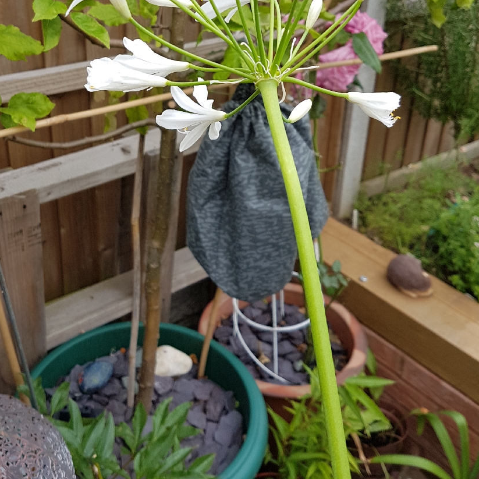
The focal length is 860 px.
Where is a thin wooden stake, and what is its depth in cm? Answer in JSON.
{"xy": [135, 272], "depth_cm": 139.8}
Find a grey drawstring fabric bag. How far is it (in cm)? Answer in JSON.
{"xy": [249, 201], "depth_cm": 122.2}
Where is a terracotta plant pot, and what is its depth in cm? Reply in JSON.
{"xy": [336, 323], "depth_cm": 168.4}
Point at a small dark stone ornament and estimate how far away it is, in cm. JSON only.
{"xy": [409, 276], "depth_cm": 167.4}
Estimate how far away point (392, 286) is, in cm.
171.9
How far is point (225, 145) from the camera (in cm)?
121.4
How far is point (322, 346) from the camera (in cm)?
74.2
